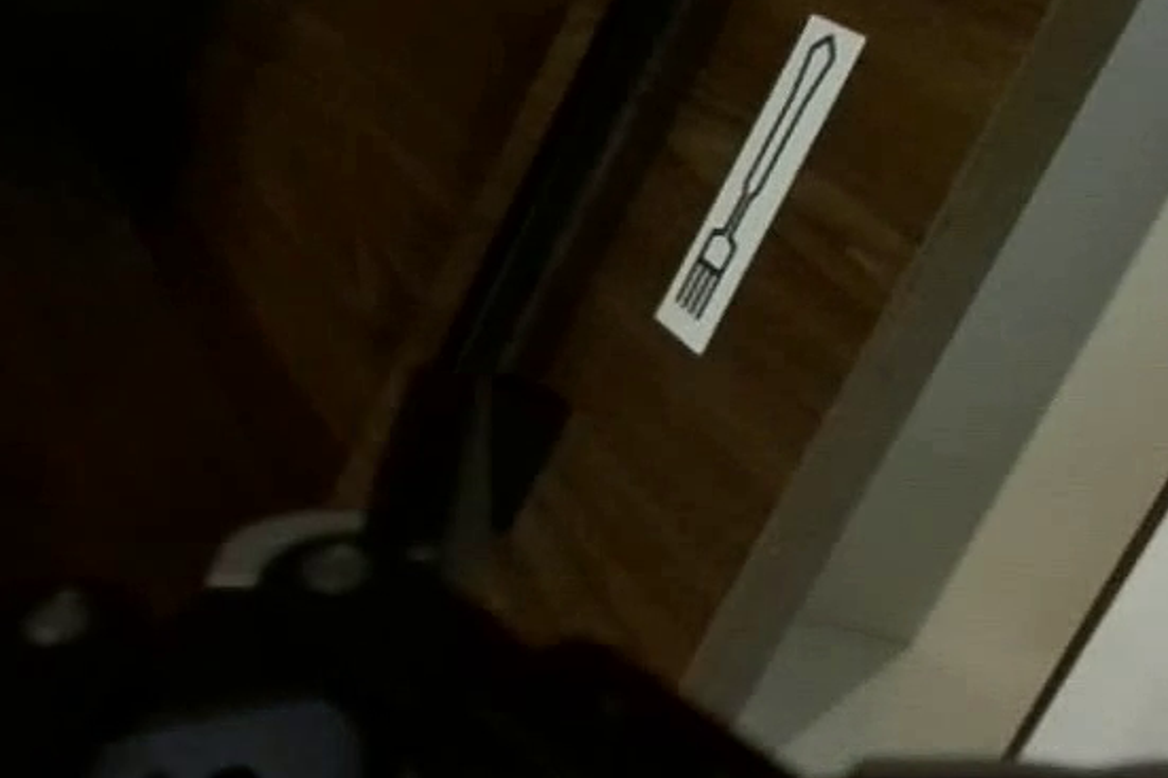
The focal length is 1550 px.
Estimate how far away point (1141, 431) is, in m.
0.502
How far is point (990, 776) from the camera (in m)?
0.097
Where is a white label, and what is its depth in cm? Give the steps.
Position in the image: (823, 56)
Opposite edges: (676, 336), (841, 25)
Span in the image = √((841 − 676)² + (336 − 25)²) = 352 px
Physical span ≈ 7.4 cm
Distance from the camera = focal length × physical span ÷ span in the image = 1550 × 7.4 ÷ 352 = 32.6 cm
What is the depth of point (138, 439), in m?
0.556
